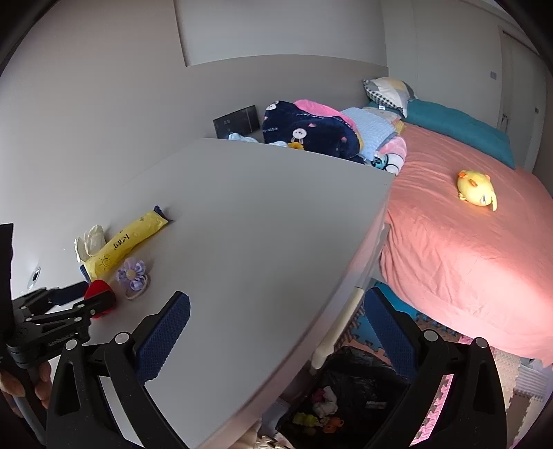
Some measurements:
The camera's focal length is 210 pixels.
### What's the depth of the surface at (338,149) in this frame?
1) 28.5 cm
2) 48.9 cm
2

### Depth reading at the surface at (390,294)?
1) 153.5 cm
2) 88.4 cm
2

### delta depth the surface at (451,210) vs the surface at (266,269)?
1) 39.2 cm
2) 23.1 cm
1

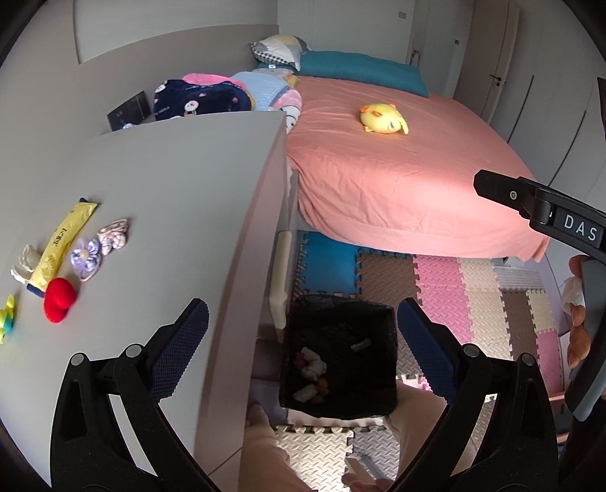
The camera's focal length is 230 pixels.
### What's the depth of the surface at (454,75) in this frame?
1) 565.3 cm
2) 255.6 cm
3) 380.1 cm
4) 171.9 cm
2

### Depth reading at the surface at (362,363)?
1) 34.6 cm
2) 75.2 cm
2

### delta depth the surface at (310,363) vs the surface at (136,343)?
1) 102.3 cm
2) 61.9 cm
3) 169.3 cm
2

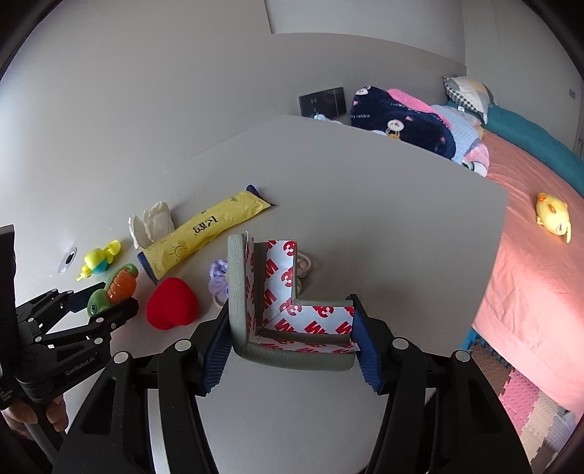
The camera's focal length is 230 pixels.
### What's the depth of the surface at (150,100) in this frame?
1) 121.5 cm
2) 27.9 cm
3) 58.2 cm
2

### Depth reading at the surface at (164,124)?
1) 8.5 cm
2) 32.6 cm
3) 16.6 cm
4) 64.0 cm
2

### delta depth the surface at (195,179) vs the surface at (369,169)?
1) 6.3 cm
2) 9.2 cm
1

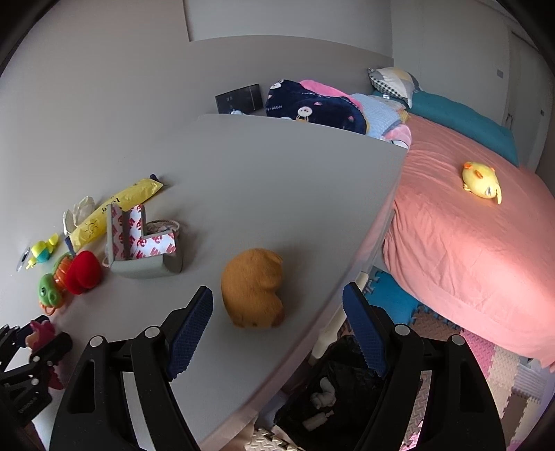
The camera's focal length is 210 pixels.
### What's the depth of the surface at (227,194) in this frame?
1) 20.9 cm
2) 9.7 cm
1

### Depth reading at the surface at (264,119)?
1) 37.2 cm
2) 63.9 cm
1

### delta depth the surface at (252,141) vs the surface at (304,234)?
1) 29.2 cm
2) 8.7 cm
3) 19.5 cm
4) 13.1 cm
4

